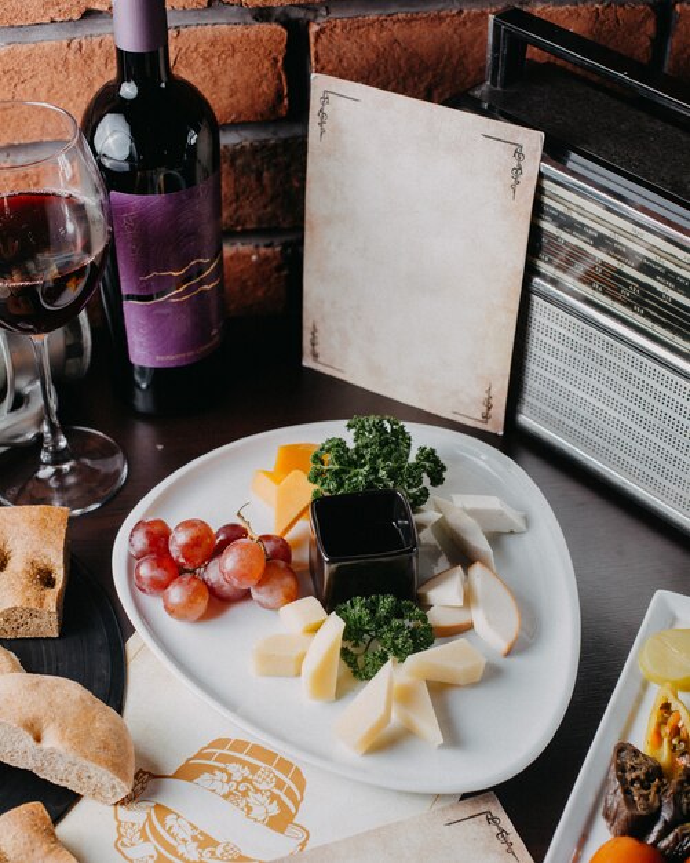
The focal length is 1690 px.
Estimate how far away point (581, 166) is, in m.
0.840
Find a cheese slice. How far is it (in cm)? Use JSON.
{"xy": [324, 661], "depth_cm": 78.5}
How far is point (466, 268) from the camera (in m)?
0.897
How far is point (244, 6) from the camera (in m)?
0.923
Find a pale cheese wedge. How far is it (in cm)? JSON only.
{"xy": [493, 608], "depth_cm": 82.3}
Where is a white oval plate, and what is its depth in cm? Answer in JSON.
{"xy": [303, 724], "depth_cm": 78.1}
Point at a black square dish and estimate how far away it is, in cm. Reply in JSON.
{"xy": [362, 546], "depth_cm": 83.2}
